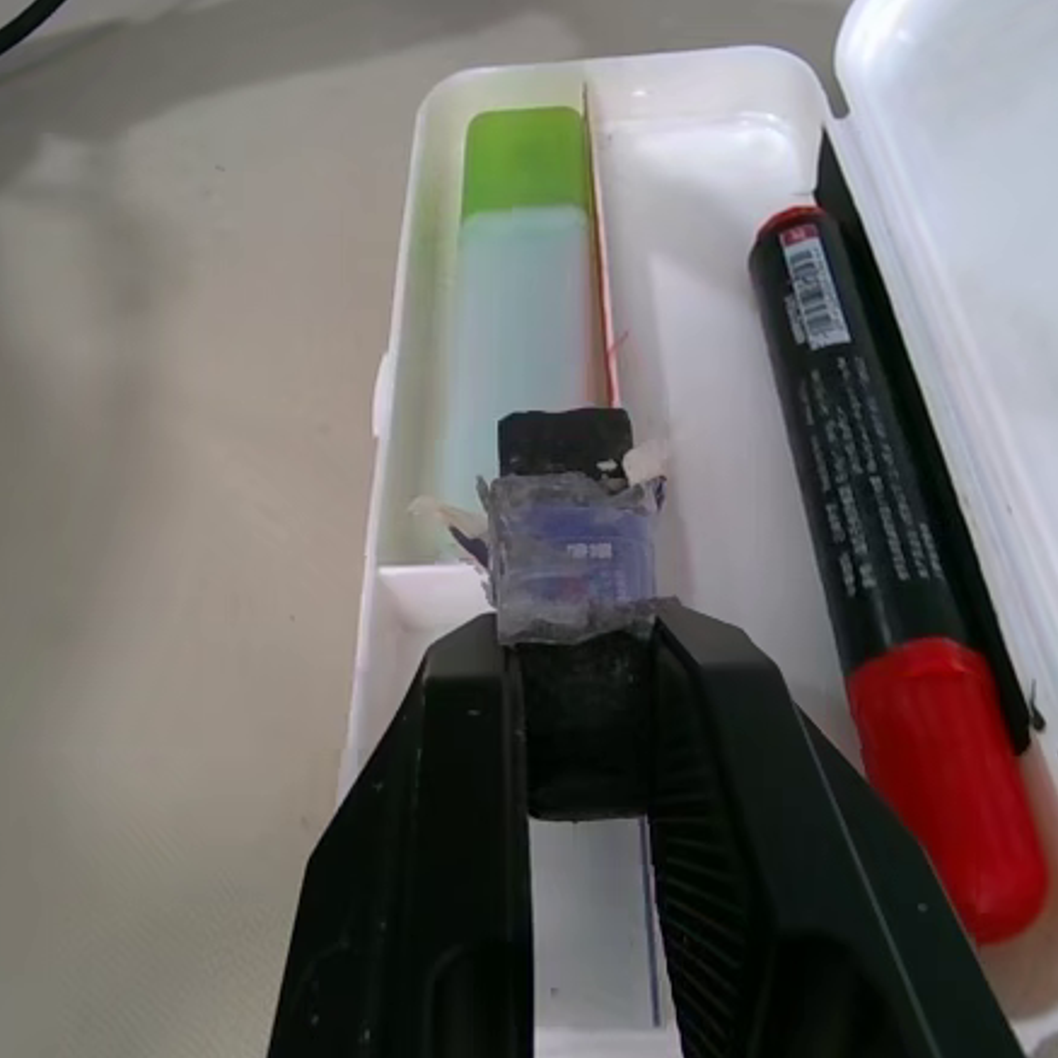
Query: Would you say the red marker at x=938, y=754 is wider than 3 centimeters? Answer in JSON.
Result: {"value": false}
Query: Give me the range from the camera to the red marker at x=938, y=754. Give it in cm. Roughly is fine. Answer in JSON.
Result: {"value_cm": 12}
